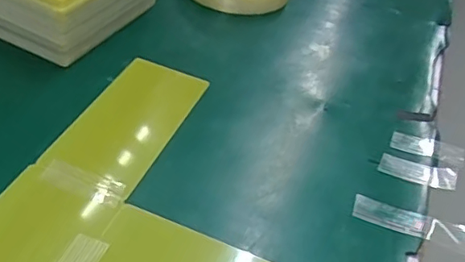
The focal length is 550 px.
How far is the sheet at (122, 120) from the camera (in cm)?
39.1
